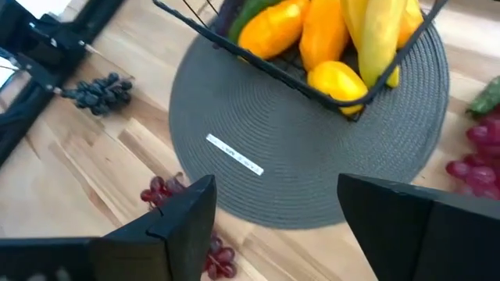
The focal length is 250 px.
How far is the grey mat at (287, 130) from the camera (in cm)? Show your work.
Actual size ≈ 35.2 cm
Opposite edges: (170, 136), (442, 123)
Apparent size = √((442 - 170)² + (136 - 123)²) = 272 px
Depth = focal length · actual size / apparent size = 250 · 35.2 / 272 = 32.4 cm
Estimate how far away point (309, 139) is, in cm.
31.5
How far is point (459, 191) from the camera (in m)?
0.24
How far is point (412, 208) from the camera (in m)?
0.07
